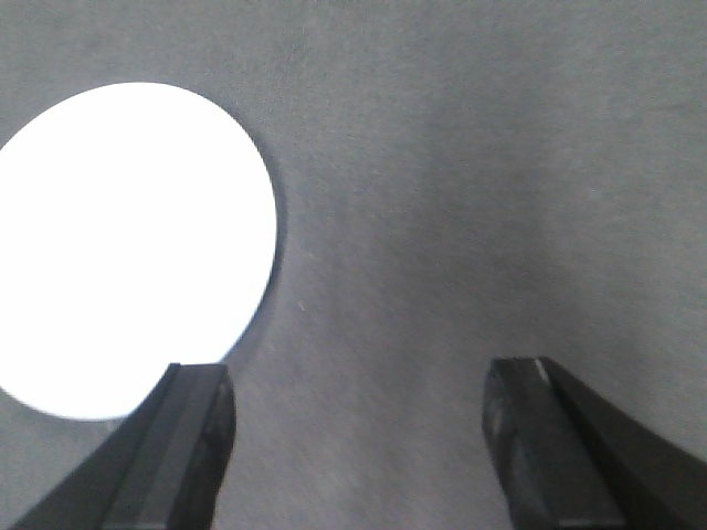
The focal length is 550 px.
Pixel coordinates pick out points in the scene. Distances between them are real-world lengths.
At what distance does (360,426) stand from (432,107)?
18.1cm

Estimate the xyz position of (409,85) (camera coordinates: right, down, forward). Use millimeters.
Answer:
(33, -95, 322)

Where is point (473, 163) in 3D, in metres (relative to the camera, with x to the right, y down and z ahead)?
(0.067, -0.046, 0.305)

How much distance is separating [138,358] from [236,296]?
6.1cm

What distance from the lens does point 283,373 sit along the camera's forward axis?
28.9 cm

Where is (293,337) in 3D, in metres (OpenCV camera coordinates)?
(-0.032, 0.049, 0.294)

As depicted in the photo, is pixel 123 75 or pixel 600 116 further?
pixel 123 75

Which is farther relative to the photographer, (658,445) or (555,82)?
(555,82)

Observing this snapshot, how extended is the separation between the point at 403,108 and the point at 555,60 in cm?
9.0

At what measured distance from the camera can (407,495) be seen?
26.7 centimetres

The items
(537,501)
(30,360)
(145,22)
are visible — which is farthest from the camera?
(145,22)

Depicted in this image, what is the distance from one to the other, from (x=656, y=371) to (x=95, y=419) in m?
0.280

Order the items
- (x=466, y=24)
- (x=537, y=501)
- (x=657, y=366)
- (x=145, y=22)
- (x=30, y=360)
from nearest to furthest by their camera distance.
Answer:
1. (x=537, y=501)
2. (x=657, y=366)
3. (x=30, y=360)
4. (x=466, y=24)
5. (x=145, y=22)

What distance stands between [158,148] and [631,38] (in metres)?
0.278

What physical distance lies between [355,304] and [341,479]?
0.088m

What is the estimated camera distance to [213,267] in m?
0.296

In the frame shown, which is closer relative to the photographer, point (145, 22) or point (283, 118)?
point (283, 118)

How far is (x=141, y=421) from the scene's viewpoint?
0.312 feet

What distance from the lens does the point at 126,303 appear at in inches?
11.84

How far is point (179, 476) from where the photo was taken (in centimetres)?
8.1

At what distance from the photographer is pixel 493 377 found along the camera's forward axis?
0.108m

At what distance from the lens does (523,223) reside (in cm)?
29.3

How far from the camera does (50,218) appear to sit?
1.064 feet
